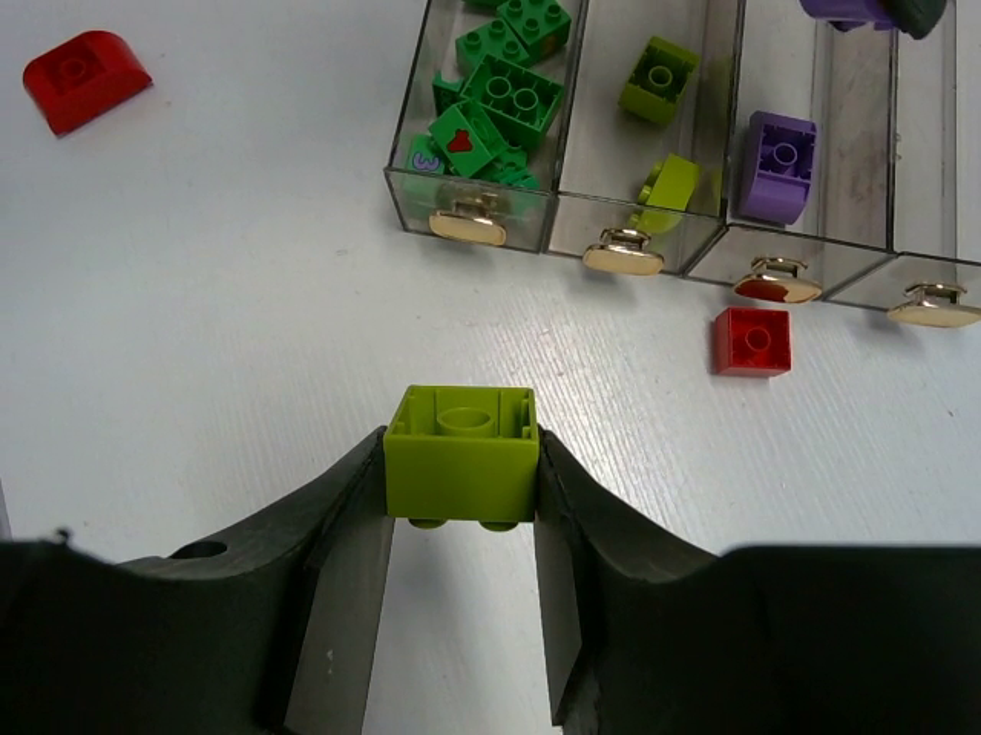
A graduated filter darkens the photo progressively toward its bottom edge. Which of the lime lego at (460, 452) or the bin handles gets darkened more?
the lime lego
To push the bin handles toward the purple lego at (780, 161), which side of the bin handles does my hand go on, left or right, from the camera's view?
left
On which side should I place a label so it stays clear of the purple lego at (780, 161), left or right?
left
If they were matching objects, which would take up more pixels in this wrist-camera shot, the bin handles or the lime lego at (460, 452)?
the lime lego
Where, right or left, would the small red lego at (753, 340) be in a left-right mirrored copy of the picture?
left
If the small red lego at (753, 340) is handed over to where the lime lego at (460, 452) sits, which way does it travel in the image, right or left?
left
